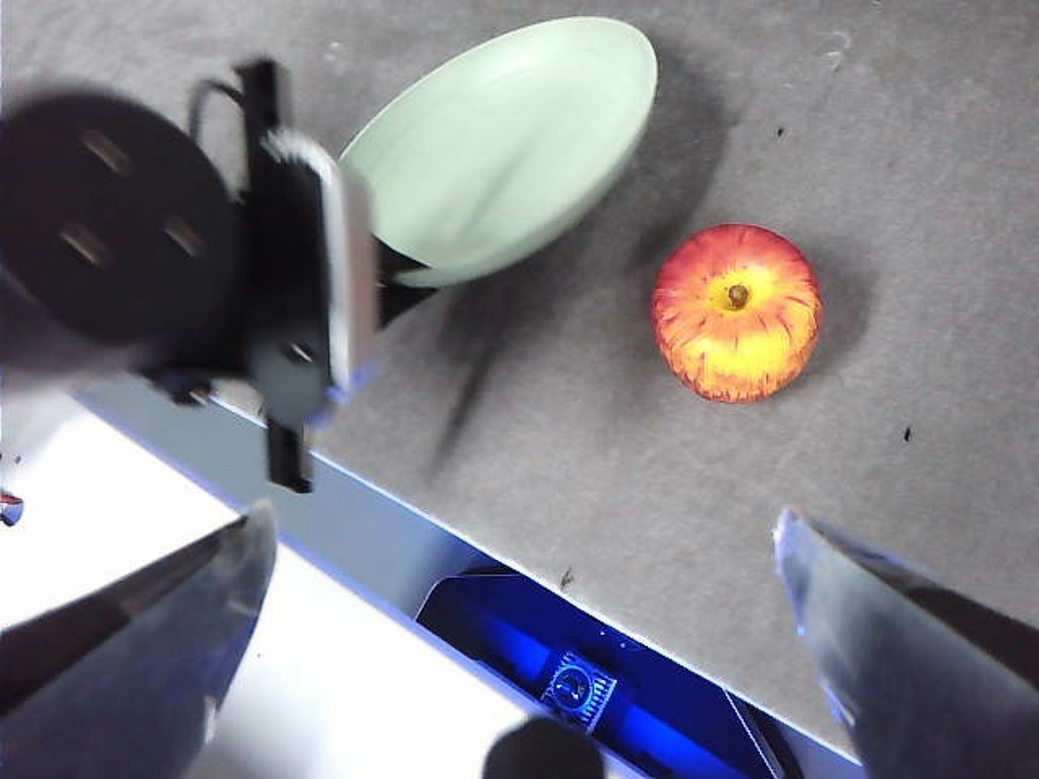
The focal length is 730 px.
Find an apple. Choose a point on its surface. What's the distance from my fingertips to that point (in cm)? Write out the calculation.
Where the fingertips would meet: pixel (532, 528), depth ≈ 13.4 cm
Apple: pixel (734, 314), depth ≈ 28.9 cm
Forward = object depth - fingertip depth = 28.9 - 13.4 = 15.5 cm
Right of the fingertips ≈ 8.0 cm
Down from the fingertips ≈ -5.5 cm
Total distance = sqrt(forward^2 + right^2 + down^2) = sqrt(15.5^2 + 8.0^2 + (-5.5)^2) = 18.3 cm
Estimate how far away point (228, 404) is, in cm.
45.3
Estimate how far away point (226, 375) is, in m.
0.259
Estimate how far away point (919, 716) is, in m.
0.095
